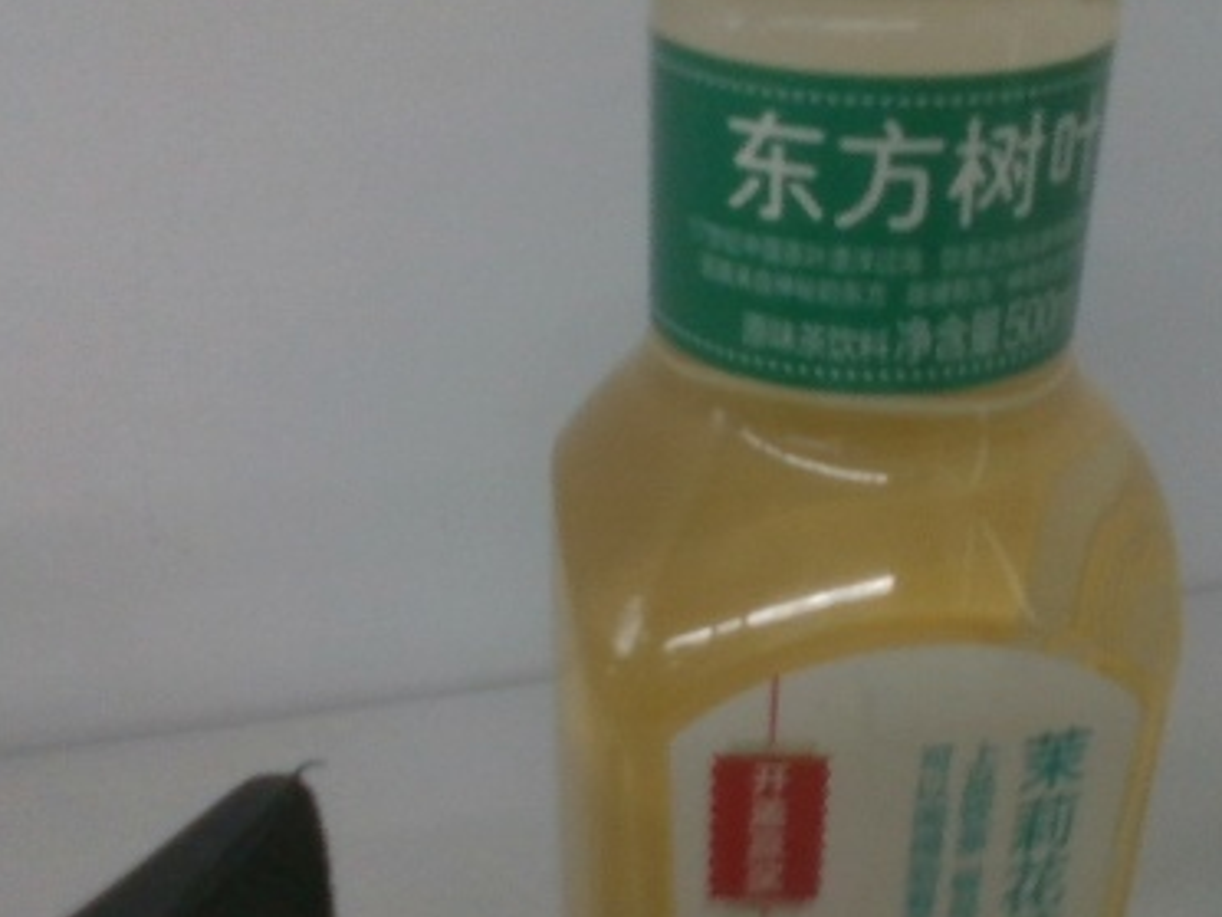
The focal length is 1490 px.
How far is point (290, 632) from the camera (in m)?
0.321
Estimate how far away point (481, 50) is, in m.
0.268
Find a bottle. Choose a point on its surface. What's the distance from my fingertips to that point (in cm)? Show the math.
Where the fingertips would meet: at (781, 881), depth ≈ 11.9 cm
Bottle: at (813, 757), depth ≈ 13.7 cm
Forward = object depth − fingertip depth = 13.7 − 11.9 = 1.8 cm
Right of the fingertips ≈ 0.4 cm
Down from the fingertips ≈ -0.7 cm
Total distance = √(forward² + right² + down²) = √(1.8² + 0.4² + (-0.7)²) = 2.0 cm
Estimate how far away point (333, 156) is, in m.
0.270
